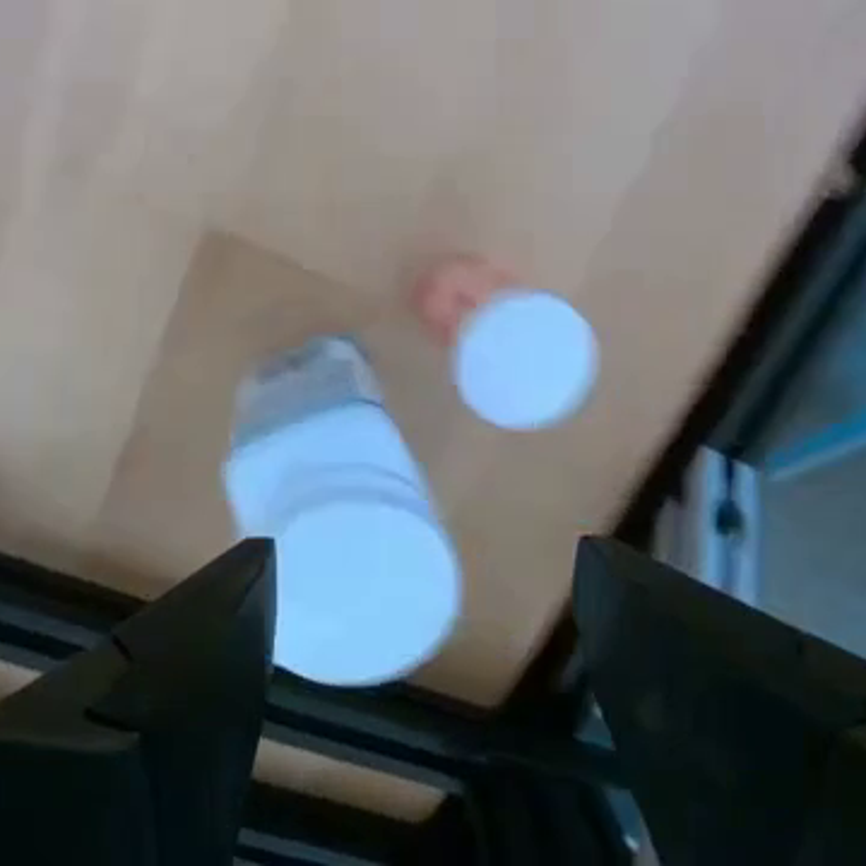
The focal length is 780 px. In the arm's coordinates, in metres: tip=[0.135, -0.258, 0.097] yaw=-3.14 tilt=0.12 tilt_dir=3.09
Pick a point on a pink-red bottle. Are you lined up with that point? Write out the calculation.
Pink-red bottle: at (499, 350)
Spot straight below the gripper: (391, 501)
Offset right in the image ≈ 0.024 m
Offset up in the image ≈ 0.021 m
Image right, in the arm's axes = (cos(yaw), sin(yaw)) = (cos(-3.14), sin(-3.14)) = (-1.000, -0.002)
Image up, in the arm's axes = (-sin(yaw), cos(yaw)) = (0.002, -1.000)
Move = offset right * image right + offset up * image up = 0.024 * (-1.000, -0.002) + 0.021 * (0.002, -1.000) = (-0.024, -0.021) m
New position = tip + move = (0.135, -0.258) + (-0.024, -0.021) = (0.111, -0.279) m
Distance to move = sqrt((-0.024)^2 + (-0.021)^2) = 0.032 m
Lined up (within 0.02 m)? 0.032 >= 0.02, so no
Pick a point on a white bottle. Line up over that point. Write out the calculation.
White bottle: at (337, 515)
Spot straight below the gripper: (391, 501)
Offset right in the image ≈ -0.009 m
Offset up in the image ≈ -0.002 m
Image right, in the arm's axes = (cos(yaw), sin(yaw)) = (cos(-3.14), sin(-3.14)) = (-1.000, -0.002)
Image up, in the arm's axes = (-sin(yaw), cos(yaw)) = (0.002, -1.000)
Move = offset right * image right + offset up * image up = -0.009 * (-1.000, -0.002) + (-0.002) * (0.002, -1.000) = (0.009, 0.002) m
New position = tip + move = (0.135, -0.258) + (0.009, 0.002) = (0.144, -0.256) m
Distance to move = sqrt(0.009^2 + 0.002^2) = 0.009 m
Lined up before moving (within 0.02 m)? 0.009 < 0.02, so yes
